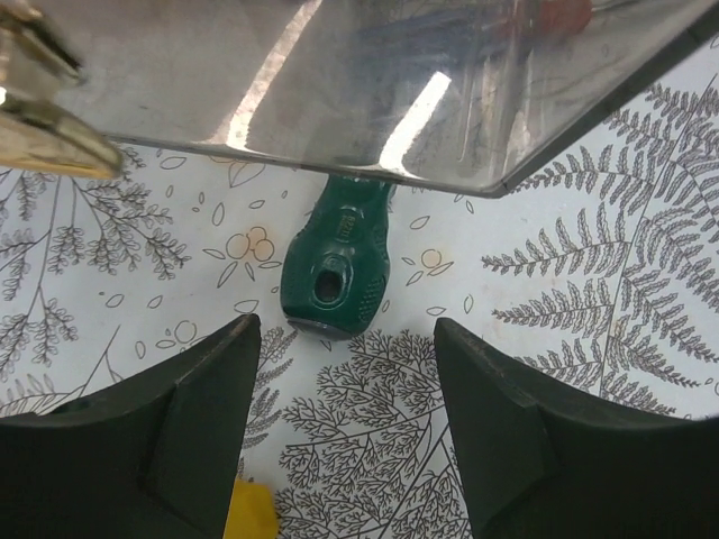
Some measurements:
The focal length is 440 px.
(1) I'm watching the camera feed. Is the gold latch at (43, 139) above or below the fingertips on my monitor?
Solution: above
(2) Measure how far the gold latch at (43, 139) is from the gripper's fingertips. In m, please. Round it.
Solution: 0.11 m
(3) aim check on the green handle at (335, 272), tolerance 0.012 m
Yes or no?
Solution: no
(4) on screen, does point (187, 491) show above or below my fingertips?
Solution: below
